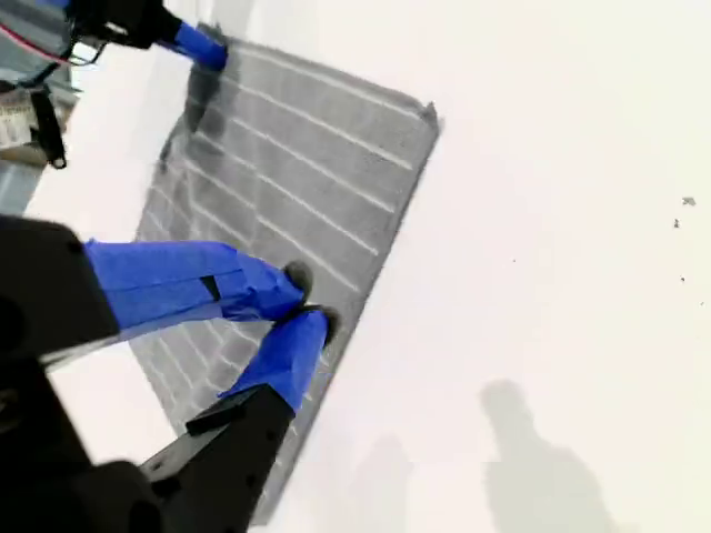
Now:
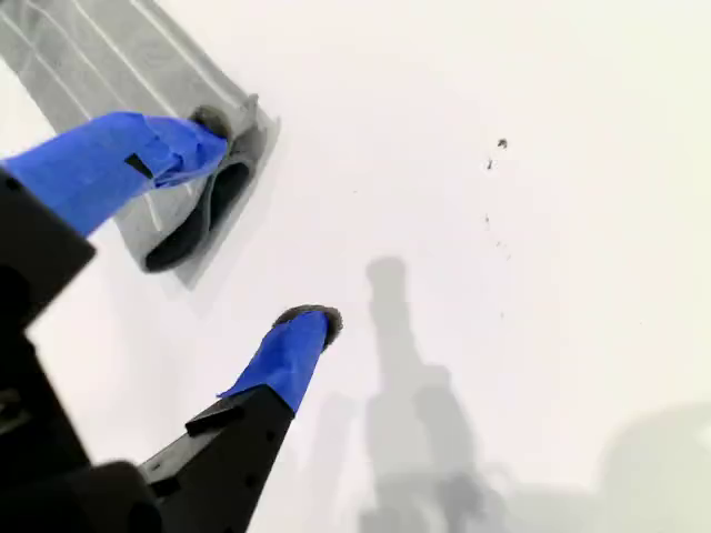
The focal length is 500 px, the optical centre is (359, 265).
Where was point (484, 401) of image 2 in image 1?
[692, 482]
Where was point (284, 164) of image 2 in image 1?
[422, 236]
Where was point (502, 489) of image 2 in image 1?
out of view
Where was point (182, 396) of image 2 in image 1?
[327, 478]
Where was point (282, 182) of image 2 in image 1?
[421, 254]
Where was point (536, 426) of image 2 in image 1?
out of view
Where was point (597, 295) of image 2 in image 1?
out of view
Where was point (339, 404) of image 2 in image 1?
[508, 488]
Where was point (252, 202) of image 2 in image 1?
[390, 276]
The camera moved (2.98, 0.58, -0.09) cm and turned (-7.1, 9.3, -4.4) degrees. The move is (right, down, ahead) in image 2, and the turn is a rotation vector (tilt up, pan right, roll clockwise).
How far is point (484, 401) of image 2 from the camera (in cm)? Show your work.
In image 1: (692, 482)
Lens distortion: small
Without the rotation = (692, 482) rotated by (7.1, -9.3, 4.4) degrees = (561, 416)
Parallax in x = 561 - 484 = 77 px
Pixels from centre = 561 - 359 = 202 px
Depth = (focal length * move right - pixels from centre * move ahead) / parallax = (500 * 2.98 - 202 * (-0.09)) / 77 = (1490 - (-18.18)) / 77 = 1508.18 / 77 = 19.6 cm
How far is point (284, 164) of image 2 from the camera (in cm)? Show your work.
In image 1: (422, 236)
Lens distortion: small
Without the rotation = (422, 236) rotated by (7.1, -9.3, 4.4) degrees = (345, 175)
Parallax in x = 345 - 284 = 61 px
Pixels from centre = 345 - 359 = -14 px
Depth = (focal length * move right - pixels from centre * move ahead) / parallax = (500 * 2.98 - (-14) * (-0.09)) / 61 = (1490 - 1.26) / 61 = 1488.74 / 61 = 24.4 cm
